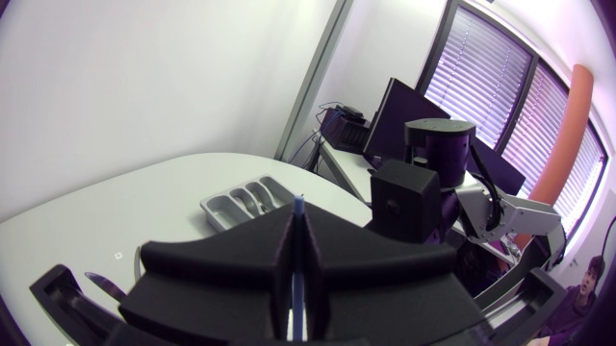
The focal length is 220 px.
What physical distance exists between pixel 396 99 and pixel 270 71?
2.221ft

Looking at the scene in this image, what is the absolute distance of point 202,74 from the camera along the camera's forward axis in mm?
651

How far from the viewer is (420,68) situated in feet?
5.564

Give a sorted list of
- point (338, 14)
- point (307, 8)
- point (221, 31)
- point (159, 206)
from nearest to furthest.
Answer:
point (159, 206) → point (221, 31) → point (338, 14) → point (307, 8)

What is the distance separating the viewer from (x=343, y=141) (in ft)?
4.407

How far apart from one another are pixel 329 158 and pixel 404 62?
4.179 ft

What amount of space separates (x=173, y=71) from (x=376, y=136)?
3.367ft

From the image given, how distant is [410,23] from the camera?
1575mm

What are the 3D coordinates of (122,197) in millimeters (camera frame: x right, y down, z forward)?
(-485, 112, 448)

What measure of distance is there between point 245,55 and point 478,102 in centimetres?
230.2

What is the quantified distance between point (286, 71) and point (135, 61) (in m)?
0.777

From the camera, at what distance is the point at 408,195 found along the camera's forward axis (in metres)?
0.120

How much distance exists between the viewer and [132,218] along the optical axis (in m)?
0.415

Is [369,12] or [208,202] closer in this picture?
[208,202]

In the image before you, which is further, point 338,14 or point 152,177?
point 338,14

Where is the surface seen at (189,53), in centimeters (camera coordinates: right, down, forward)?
(-33.8, -31.9, 55.7)

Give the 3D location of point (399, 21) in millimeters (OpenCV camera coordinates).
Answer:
(949, -1272, 1604)

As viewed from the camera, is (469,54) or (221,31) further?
(469,54)

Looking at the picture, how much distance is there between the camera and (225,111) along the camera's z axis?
33.50 inches

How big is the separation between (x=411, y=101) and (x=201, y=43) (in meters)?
1.102

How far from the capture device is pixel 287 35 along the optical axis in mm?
906

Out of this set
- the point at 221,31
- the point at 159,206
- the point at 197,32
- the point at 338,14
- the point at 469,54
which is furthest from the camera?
the point at 469,54

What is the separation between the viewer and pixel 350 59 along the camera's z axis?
5.737 feet
